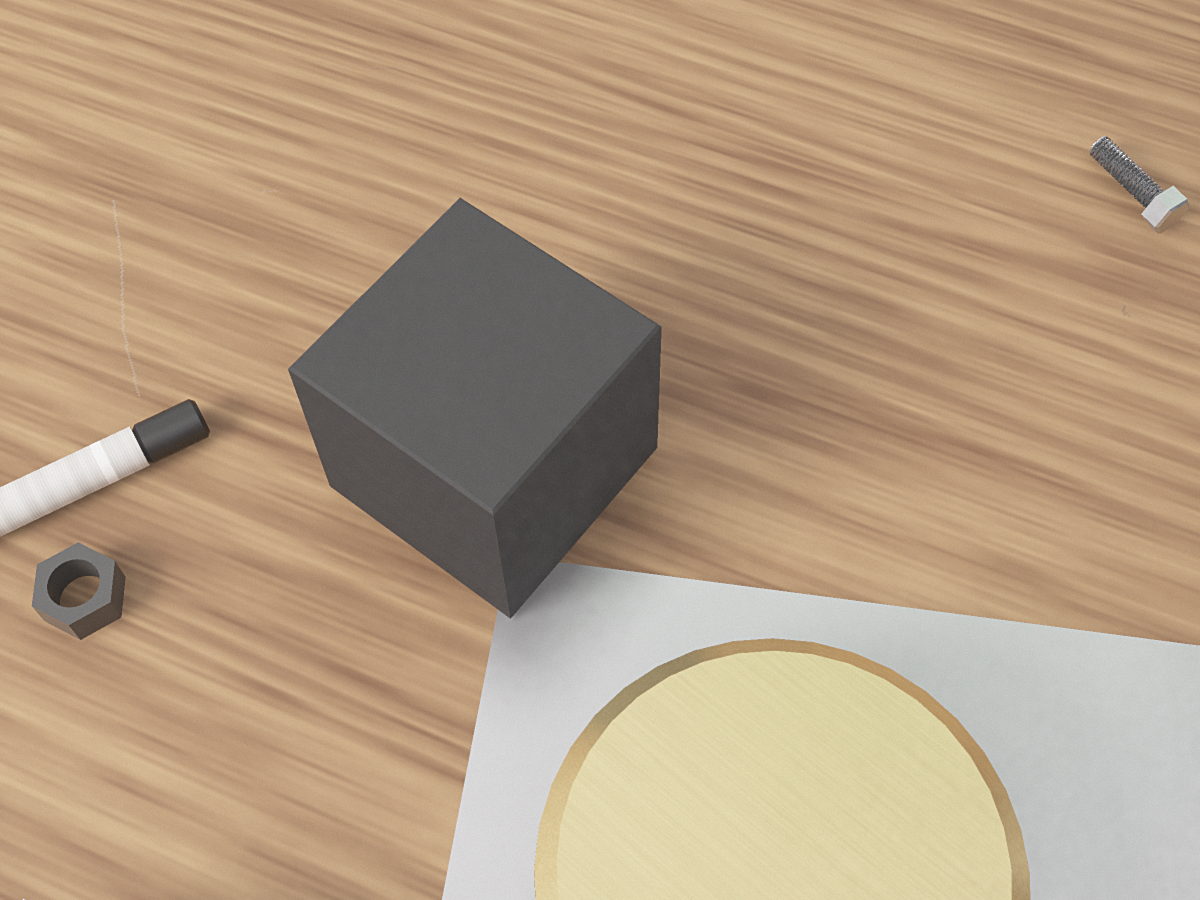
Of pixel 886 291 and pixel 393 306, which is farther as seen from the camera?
pixel 886 291

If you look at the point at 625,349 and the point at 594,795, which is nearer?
the point at 594,795

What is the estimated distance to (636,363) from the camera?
30.8 centimetres

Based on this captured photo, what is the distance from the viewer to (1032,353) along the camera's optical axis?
1.193ft

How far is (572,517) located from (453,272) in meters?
0.055

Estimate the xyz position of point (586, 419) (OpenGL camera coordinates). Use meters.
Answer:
(-0.003, 0.006, -0.302)

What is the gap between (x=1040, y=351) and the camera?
1.194 ft

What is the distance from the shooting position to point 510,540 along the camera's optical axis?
305mm

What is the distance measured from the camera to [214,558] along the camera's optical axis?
34.3 centimetres

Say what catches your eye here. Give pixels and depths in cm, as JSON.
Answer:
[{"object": "block", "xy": [483, 403], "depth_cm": 30.0}]

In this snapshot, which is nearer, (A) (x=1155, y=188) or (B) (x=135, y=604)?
(B) (x=135, y=604)

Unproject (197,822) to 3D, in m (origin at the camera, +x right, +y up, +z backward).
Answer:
(-0.079, -0.073, -0.316)

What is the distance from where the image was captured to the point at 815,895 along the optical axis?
0.272 m

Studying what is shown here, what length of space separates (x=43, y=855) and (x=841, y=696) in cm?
15.7

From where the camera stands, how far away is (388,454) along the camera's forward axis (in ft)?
0.996

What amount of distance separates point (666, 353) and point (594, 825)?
0.124 m

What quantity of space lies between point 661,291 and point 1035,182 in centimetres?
9.5

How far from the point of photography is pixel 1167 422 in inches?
13.97
